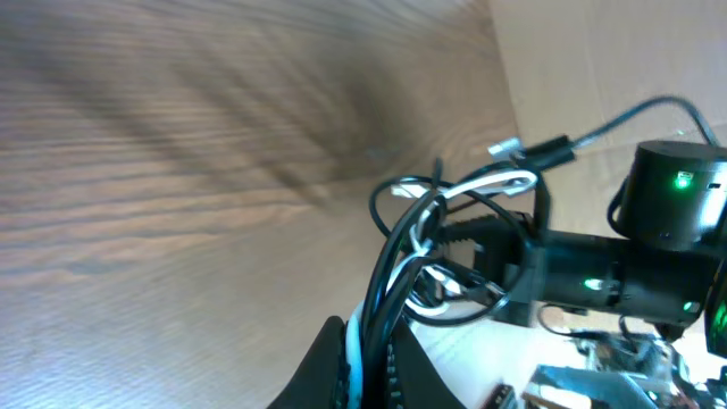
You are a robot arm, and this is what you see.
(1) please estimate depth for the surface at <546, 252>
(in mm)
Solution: about 265 mm
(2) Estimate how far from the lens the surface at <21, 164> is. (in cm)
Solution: about 22.9 cm
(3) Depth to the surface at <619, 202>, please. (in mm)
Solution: about 263 mm
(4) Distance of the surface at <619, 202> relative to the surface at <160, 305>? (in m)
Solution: about 0.345 m
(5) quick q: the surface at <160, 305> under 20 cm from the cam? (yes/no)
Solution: no
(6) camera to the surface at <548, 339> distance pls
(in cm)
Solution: about 81.6 cm
